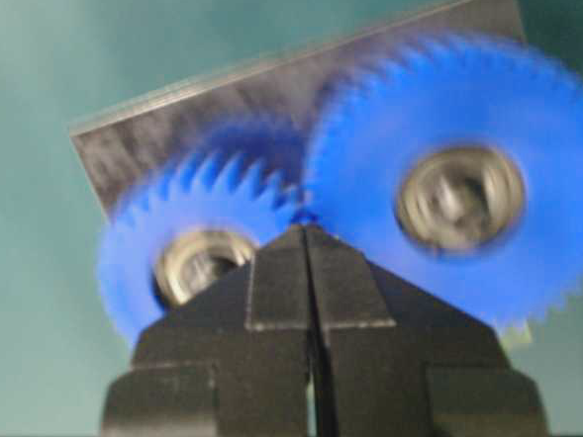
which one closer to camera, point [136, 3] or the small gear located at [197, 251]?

The small gear located at [197, 251]

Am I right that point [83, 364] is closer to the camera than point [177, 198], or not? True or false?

False

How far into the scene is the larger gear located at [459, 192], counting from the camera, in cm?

Around 16.8 cm

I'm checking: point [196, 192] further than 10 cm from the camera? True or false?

True

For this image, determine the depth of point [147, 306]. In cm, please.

Around 18.1 cm

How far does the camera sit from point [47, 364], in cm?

Around 26.6 cm

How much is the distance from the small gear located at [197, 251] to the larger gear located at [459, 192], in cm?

Around 7.1 cm

